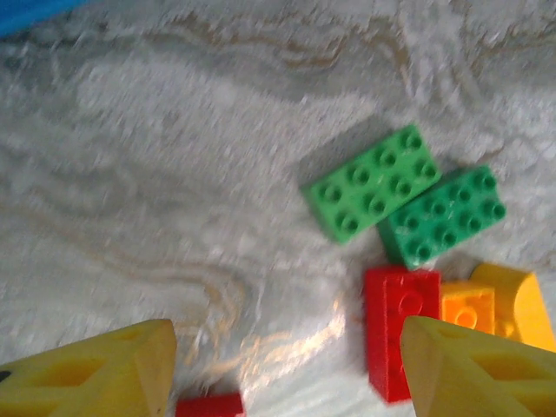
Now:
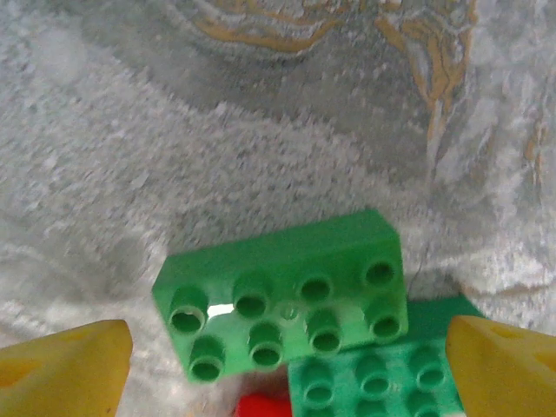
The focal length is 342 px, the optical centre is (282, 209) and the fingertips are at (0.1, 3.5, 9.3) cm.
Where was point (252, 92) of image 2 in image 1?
[316, 87]
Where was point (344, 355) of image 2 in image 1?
[415, 201]
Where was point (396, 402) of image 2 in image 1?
[453, 223]
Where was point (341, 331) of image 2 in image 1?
[409, 183]
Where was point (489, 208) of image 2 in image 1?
[450, 112]
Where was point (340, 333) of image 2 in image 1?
[409, 183]
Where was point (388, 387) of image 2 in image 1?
[446, 210]
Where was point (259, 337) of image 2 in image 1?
[370, 198]
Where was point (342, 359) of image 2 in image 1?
[414, 204]
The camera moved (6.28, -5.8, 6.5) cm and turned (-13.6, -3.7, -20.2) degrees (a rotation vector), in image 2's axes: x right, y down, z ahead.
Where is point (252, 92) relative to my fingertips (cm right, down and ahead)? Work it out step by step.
Same point in image 1: (316, 87)
Lens distortion: small
Corrected for the turn = (316, 87) rotated by (13.6, 3.7, 20.2) degrees = (405, 12)
Disparity in x = 405 - 252 = 153 px
Pixels from centre = 405 - 282 = 123 px
Depth = (focal length × move right - pixels from centre × move ahead) / disparity = (342 × 6.28 - 123 × 6.5) / 153 = (2147.76 - 799.5) / 153 = 1348.26 / 153 = 8.8 cm
Right of the camera = (x - centre x) × depth / focal length = (252 - 282) × 8.8 / 342 = -0.8 cm
Down from the camera = (y - centre y) × depth / focal length = (92 - 209) × 8.8 / 342 = -3.0 cm
Offset = (right, down, depth) - fingertips = (-0.8, -3.0, 8.8) - (0.1, 3.5, 9.3) = (-0.9, -6.5, -0.5) cm
If I closed now, would that point be between the fingertips? no
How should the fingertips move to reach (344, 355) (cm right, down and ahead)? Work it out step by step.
Same point in image 1: (415, 201)
Lens distortion: small
Corrected for the turn = (415, 201) rotated by (13.6, 3.7, 20.2) degrees = (452, 172)
Disparity in y = 172 - 355 = -183 px
Pixels from centre = 172 - 209 = -37 px
Depth = (focal length × move down - pixels from centre × move ahead) / disparity = (342 × (-5.8) - (-37) × 6.5) / (-183) = (-1983.6 - (-240.5)) / (-183) = -1743.1 / (-183) = 9.5 cm
Right of the camera = (x - centre x) × depth / focal length = (344 - 282) × 9.5 / 342 = 1.7 cm
Down from the camera = (y - centre y) × depth / focal length = (355 - 209) × 9.5 / 342 = 4.1 cm
Offset = (right, down, depth) - fingertips = (1.7, 4.1, 9.5) - (0.1, 3.5, 9.3) = (1.6, 0.6, 0.2) cm
If I closed now, would that point be between the fingertips? yes
